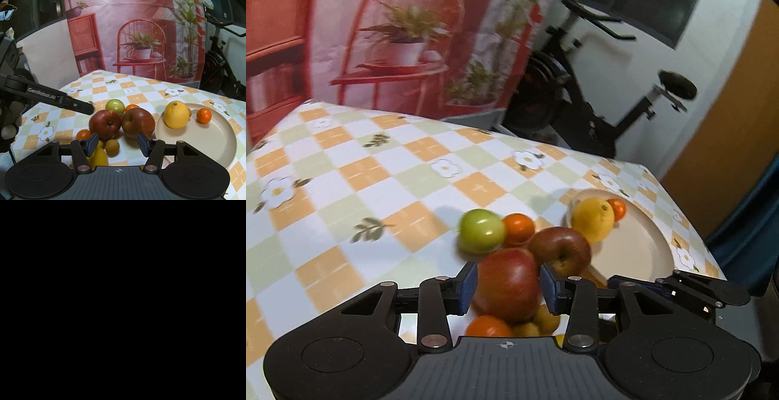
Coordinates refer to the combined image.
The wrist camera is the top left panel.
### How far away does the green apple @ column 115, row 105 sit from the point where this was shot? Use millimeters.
270 millimeters.

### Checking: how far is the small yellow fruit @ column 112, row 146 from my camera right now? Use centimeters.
19.9 centimeters.

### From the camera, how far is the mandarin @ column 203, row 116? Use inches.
8.0 inches.

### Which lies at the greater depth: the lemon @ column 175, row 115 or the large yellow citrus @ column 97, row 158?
The lemon.

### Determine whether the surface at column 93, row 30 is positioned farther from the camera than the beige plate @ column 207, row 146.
Yes.

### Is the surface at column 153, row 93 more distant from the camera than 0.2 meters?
Yes.

